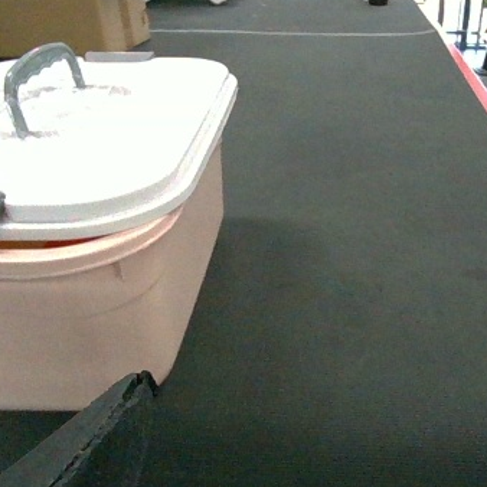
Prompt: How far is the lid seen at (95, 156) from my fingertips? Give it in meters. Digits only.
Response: 0.295

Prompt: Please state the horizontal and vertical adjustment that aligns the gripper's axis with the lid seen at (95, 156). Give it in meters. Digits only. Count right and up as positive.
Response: (-0.153, -0.048)

